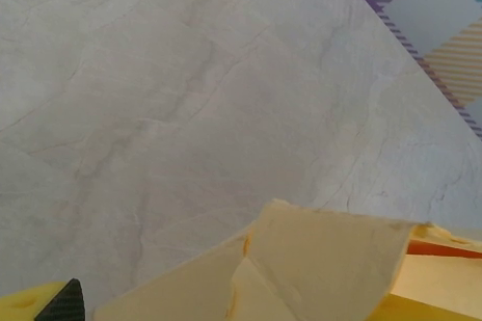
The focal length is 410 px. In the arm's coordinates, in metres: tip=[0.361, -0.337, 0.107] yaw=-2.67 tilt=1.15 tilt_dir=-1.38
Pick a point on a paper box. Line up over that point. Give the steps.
Paper box: at (320, 303)
Where the gripper would land: (199, 304)
Error right in the image ≈ 0.007 m
Error up in the image ≈ -0.006 m
Image right, in the arm's axes = (cos(yaw), sin(yaw)) = (cos(-2.67), sin(-2.67)) = (-0.891, -0.454)
Image up, in the arm's axes = (-sin(yaw), cos(yaw)) = (0.454, -0.891)
Move = error right * image right + error up * image up = 0.007 * (-0.891, -0.454) + (-0.006) * (0.454, -0.891) = (-0.009, 0.002) m
Target = tip + move = (0.361, -0.337) + (-0.009, 0.002) = (0.352, -0.335) m
Length of the move = sqrt((-0.009)^2 + 0.002^2) = 0.009 m
Already lined up (within 0.02 m)? 0.009 < 0.02, so yes
